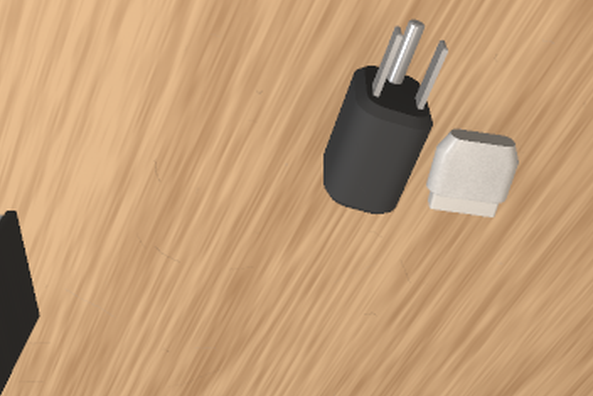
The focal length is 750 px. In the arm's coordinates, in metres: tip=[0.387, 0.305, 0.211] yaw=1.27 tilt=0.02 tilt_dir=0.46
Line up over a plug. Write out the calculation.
Plug: pixel (472, 172)
Going straight down, the gripper lands at: (323, 15)
Error right in the image ~ 0.047 m
Error up in the image ~ -0.046 m
Image right, in the arm's axes = (cos(yaw), sin(yaw)) = (cos(1.27), sin(1.27)) = (0.296, 0.955)
Image up, in the arm's axes = (-sin(yaw), cos(yaw)) = (-0.955, 0.296)
Move = error right * image right + error up * image up = 0.047 * (0.296, 0.955) + (-0.046) * (-0.955, 0.296) = (0.058, 0.031) m
Target = tip + move = (0.387, 0.305) + (0.058, 0.031) = (0.445, 0.336) m
Distance to move = sqrt(0.058**2 + 0.031**2) = 0.066 m
Lined up already (within 0.02 m)? 0.066 >= 0.02, so no
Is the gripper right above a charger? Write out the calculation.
Charger: pixel (381, 127)
Going straight down, the gripper lands at: (323, 15)
Error right in the image ~ 0.015 m
Error up in the image ~ -0.019 m
Image right, in the arm's axes = (cos(yaw), sin(yaw)) = (cos(1.27), sin(1.27)) = (0.296, 0.955)
Image up, in the arm's axes = (-sin(yaw), cos(yaw)) = (-0.955, 0.296)
Move = error right * image right + error up * image up = 0.015 * (0.296, 0.955) + (-0.019) * (-0.955, 0.296) = (0.023, 0.009) m
Target = tip + move = (0.387, 0.305) + (0.023, 0.009) = (0.410, 0.314) m
Distance to move = sqrt(0.023**2 + 0.009**2) = 0.025 m
Lined up (within 0.02 m)? 0.025 >= 0.02, so no
